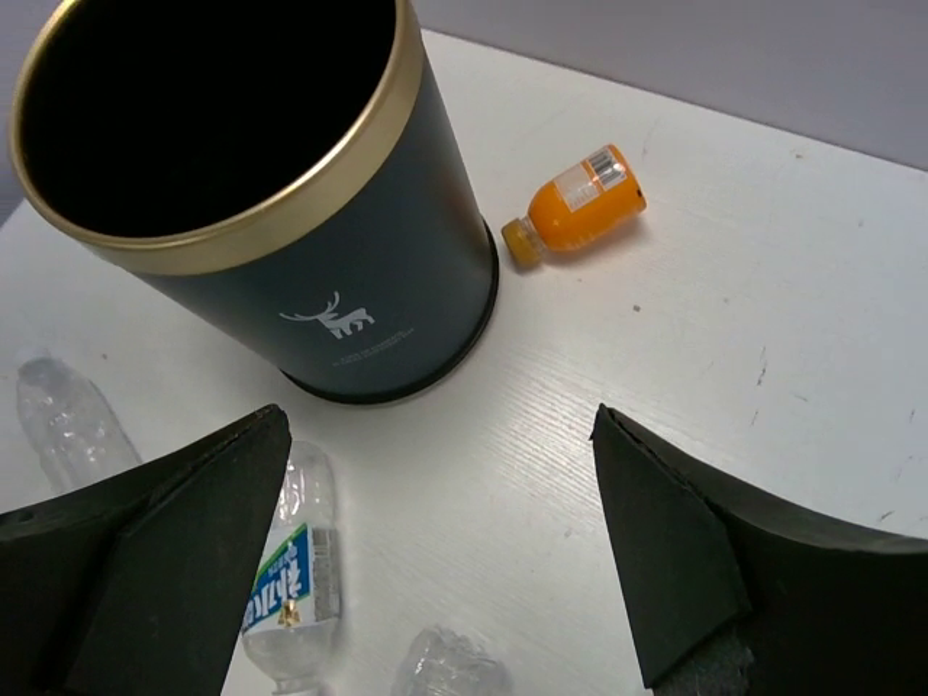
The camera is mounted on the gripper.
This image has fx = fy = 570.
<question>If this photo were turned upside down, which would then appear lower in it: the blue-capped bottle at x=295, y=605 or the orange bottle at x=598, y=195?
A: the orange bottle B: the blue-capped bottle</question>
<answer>A</answer>
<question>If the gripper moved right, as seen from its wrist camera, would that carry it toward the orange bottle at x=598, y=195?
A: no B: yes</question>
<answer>B</answer>
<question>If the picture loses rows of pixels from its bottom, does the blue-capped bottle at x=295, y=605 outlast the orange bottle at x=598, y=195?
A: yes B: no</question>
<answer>B</answer>
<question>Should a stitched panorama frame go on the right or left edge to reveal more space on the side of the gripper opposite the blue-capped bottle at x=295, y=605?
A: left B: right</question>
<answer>B</answer>
